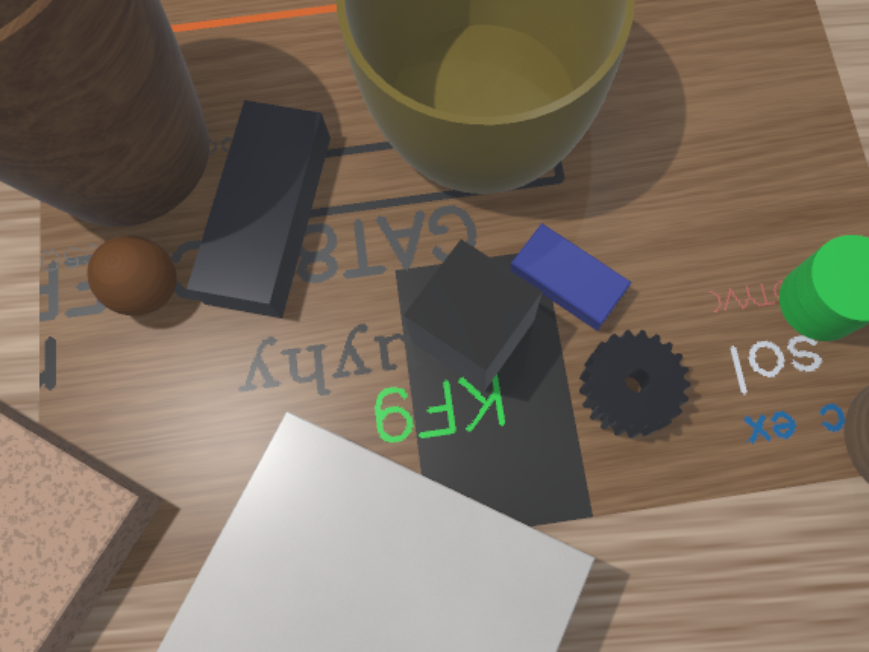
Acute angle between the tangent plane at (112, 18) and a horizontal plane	87°
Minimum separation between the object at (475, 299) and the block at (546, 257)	1.1 cm
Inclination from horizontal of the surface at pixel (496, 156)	87°
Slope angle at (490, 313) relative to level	0°
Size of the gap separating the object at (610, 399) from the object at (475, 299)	2.6 cm
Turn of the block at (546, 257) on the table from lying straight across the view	37°
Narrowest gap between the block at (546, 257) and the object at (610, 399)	0.6 cm
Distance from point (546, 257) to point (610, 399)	6.1 cm
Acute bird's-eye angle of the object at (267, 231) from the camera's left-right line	79°
